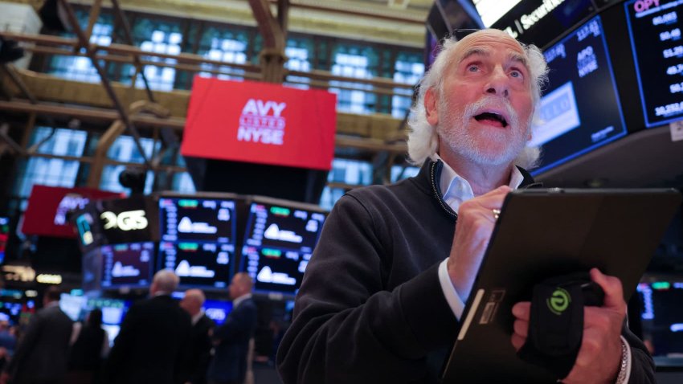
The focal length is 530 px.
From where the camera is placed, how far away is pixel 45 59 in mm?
14625

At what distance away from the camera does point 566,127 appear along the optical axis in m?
3.08

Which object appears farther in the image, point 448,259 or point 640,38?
point 640,38

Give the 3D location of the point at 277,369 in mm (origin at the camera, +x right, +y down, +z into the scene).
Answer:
(-129, 361, 1075)

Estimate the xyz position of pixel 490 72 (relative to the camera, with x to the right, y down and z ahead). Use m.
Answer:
(0.40, -0.32, 1.41)

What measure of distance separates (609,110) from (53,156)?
1321 centimetres

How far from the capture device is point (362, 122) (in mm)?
13391

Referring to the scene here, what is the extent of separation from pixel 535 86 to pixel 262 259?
4.31 meters

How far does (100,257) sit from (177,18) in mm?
10451

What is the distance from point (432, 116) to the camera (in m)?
1.54

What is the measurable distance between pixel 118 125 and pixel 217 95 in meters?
6.87

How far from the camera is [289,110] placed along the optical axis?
5645 mm

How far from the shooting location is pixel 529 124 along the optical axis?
4.76ft

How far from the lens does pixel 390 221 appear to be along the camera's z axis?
3.77ft

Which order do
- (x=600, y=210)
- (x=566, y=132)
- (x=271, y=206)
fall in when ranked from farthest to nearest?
(x=271, y=206) → (x=566, y=132) → (x=600, y=210)

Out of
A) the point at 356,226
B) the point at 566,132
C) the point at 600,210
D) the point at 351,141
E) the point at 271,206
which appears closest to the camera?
the point at 600,210

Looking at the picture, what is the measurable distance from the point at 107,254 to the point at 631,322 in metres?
5.52

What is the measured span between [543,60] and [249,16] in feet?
44.3

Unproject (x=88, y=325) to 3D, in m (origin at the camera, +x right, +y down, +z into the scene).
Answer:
(-2.98, 1.58, 6.25)

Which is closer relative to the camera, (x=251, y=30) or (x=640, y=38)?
(x=640, y=38)

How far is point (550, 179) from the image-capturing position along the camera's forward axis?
10.8 ft

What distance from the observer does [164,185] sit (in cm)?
1404

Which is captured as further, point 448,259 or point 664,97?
point 664,97
